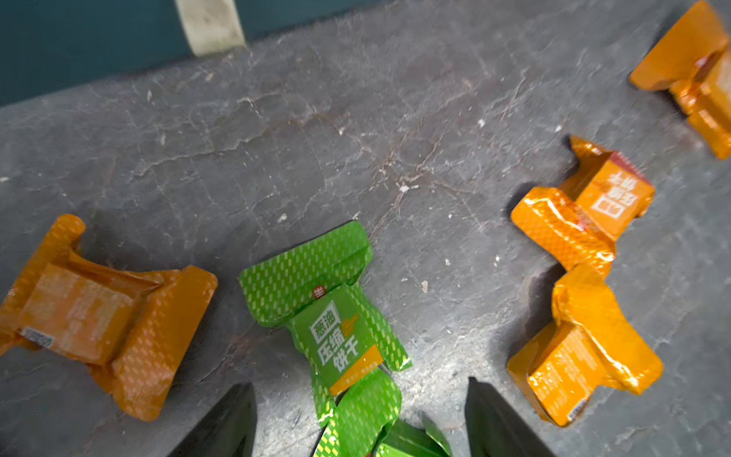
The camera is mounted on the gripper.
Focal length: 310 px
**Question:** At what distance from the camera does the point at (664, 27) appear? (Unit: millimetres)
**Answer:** 227 millimetres

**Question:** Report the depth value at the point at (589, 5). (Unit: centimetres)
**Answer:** 21.8 centimetres

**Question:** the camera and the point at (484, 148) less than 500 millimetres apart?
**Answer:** yes

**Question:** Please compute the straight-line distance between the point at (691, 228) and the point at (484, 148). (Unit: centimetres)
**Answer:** 15.3 centimetres

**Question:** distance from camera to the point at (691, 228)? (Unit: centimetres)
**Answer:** 21.4 centimetres

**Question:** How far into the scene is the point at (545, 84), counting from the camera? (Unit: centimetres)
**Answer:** 20.6 centimetres

